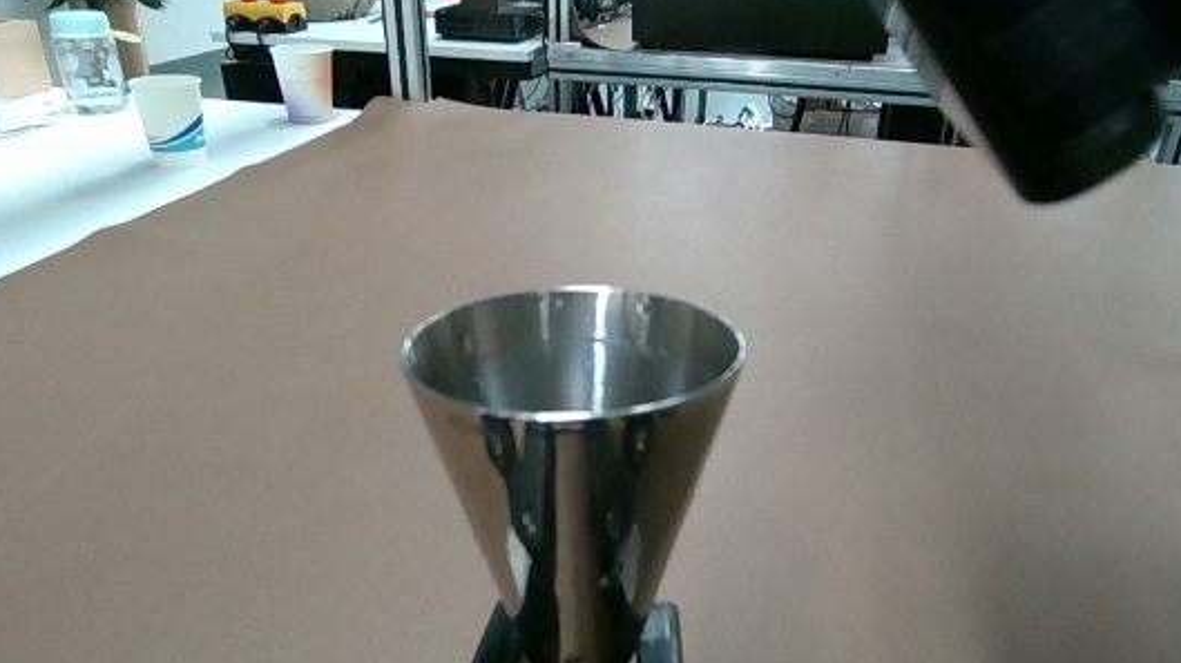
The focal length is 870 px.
Seen from the camera, does the cup appear closer or farther than the jigger?
(A) farther
(B) closer
A
Direction check: does moving the cup to the jigger mean going left or right in the image?
(A) right
(B) left
A
For moving the cup to the jigger, state the direction in the image: up or down.
(A) down
(B) up
A
